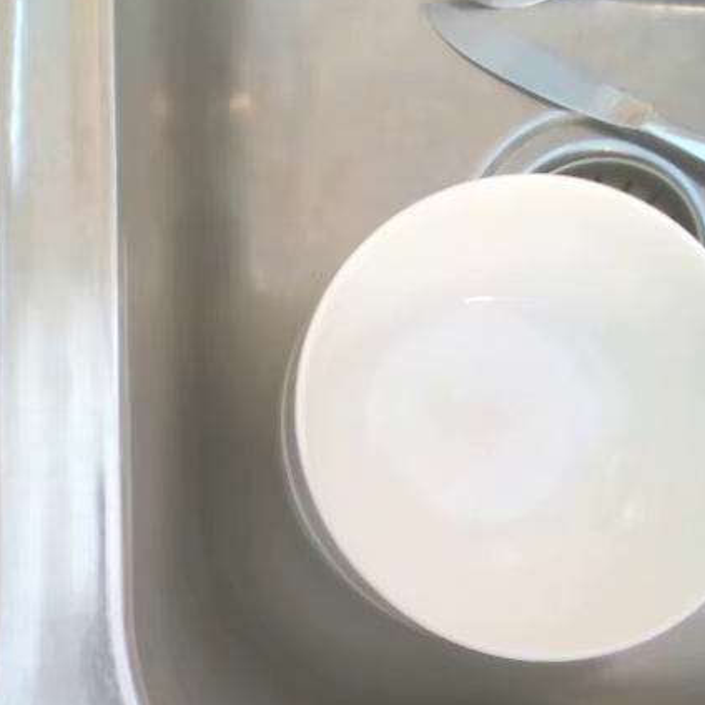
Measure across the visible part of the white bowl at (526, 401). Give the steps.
Physical span ≈ 15.1 cm
Edges: (526, 177), (526, 659)
Apparent span = 659 − 177 = 482 px
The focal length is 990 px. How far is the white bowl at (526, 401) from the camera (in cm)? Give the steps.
Distance from the camera = focal length × physical span / apparent span = 990 × 15.1 / 482 = 31.0 cm
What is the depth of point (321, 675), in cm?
40.5
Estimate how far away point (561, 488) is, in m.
0.340
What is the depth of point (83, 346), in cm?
21.9
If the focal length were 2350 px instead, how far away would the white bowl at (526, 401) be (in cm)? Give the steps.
Distance from the camera = focal length × physical span / apparent span = 2350 × 15.1 / 482 = 73.6 cm
